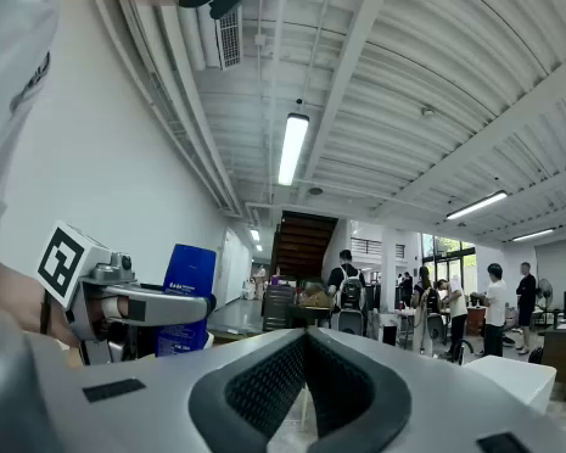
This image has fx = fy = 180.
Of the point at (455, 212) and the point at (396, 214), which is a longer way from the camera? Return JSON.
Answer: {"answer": "point at (396, 214)"}
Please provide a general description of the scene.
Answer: The photo shows a busy indoor workspace with white walls and a high, white corrugated ceiling. Several people are standing in the background, while gripper jaws and a blue object appear in the foreground. A dark staircase and large windows are visible farther back.
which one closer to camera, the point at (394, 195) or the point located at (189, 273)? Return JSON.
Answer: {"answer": "point located at (189, 273)"}
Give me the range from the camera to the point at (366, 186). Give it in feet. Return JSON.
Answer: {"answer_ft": 9.5}
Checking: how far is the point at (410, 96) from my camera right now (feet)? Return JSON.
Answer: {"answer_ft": 4.1}
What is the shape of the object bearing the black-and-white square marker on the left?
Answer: The object bearing the marker is shaped like a cube.
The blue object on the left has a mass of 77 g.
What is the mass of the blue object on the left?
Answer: 77 g
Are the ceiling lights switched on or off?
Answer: The ceiling lights are switched on.
